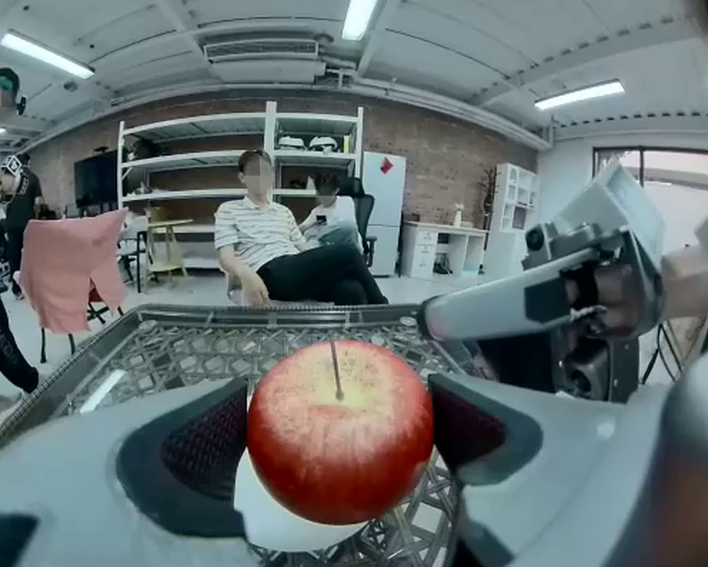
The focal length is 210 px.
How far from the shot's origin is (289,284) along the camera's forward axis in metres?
0.985

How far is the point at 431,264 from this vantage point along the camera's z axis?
3123 mm

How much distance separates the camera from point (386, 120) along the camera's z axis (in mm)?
2763

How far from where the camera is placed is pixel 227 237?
970mm

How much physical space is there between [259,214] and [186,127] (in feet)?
7.642

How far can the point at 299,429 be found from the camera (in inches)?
3.41

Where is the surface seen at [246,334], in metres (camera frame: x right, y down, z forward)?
(-0.180, 0.088, 0.334)

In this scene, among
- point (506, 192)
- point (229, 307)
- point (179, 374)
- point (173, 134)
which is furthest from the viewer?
point (506, 192)

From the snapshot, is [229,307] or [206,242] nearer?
[229,307]

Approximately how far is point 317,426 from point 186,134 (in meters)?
3.704

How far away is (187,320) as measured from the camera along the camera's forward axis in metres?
0.337

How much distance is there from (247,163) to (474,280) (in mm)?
3477

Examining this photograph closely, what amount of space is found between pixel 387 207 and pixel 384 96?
1701 millimetres

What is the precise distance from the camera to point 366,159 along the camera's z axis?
2344mm

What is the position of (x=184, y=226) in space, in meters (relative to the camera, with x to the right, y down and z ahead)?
(-2.028, -0.677, 2.110)

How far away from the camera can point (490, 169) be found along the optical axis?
336.4cm

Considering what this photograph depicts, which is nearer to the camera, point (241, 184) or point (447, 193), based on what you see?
point (241, 184)

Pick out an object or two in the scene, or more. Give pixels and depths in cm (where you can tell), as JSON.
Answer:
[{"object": "plate", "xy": [271, 524]}, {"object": "apple", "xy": [340, 432], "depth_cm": 8.6}]
